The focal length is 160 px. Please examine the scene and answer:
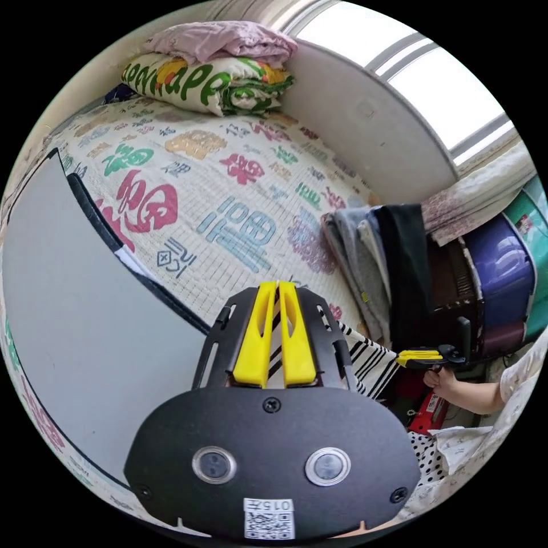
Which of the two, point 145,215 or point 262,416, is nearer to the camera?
point 262,416

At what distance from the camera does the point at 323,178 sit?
0.480 m

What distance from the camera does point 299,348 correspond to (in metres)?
0.072

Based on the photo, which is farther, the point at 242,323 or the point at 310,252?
the point at 310,252

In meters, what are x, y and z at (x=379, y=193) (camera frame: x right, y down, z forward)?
(0.553, -0.456, 0.679)

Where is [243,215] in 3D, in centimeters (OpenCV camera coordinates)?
(-6.1, -11.7, 28.0)

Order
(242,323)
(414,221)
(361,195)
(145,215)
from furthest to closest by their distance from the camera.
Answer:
1. (361,195)
2. (414,221)
3. (145,215)
4. (242,323)

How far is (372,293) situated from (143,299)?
404 mm

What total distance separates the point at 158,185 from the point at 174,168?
0.203 ft

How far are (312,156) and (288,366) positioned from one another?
0.697 metres

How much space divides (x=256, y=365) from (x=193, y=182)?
1.089 ft

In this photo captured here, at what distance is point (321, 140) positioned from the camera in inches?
24.50

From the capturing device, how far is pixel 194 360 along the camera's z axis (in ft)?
0.534

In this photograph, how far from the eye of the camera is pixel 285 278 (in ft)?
0.910

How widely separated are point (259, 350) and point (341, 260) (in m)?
0.303

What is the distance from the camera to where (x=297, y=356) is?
69mm

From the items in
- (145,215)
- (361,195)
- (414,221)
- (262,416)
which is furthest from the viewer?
(361,195)

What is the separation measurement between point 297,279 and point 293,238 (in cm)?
8.7

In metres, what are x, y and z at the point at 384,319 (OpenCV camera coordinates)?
(0.242, 0.093, 0.305)

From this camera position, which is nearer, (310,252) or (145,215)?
(145,215)

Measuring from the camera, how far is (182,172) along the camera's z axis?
0.818 feet

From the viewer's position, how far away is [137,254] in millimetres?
178

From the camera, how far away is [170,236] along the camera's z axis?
20.9 cm
